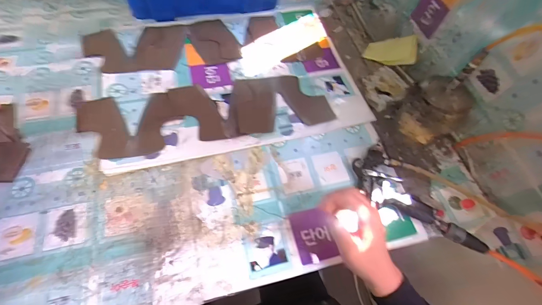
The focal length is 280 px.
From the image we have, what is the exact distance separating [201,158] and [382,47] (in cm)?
51.4

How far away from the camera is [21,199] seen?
45.6cm

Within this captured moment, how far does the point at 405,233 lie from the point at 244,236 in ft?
0.909

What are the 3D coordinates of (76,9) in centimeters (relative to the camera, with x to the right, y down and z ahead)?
(-47.9, -35.3, 69.1)

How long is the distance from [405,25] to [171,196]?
63.2 centimetres

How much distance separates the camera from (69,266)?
41.3cm

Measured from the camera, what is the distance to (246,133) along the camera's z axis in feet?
1.789

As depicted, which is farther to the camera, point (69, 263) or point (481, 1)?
point (481, 1)

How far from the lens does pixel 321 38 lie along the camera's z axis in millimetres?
681

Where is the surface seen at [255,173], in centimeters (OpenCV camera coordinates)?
(-2.8, 3.9, 51.2)

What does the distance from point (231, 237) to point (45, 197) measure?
31.2 cm

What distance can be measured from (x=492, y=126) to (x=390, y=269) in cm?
32.0

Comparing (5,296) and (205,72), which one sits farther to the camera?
(205,72)

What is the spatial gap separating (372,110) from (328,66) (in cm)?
13.9

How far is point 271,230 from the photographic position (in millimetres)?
462

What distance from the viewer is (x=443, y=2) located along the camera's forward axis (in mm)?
555

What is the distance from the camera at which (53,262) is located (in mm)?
412

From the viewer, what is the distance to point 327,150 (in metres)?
0.550

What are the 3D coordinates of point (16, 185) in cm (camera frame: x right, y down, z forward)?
(-41.9, 5.5, 46.1)

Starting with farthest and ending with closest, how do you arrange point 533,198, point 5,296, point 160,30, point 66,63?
1. point 160,30
2. point 66,63
3. point 533,198
4. point 5,296

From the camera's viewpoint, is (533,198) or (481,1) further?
(481,1)

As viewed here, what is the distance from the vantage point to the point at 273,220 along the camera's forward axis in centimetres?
47.1

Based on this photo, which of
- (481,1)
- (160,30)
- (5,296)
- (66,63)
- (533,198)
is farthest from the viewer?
(160,30)
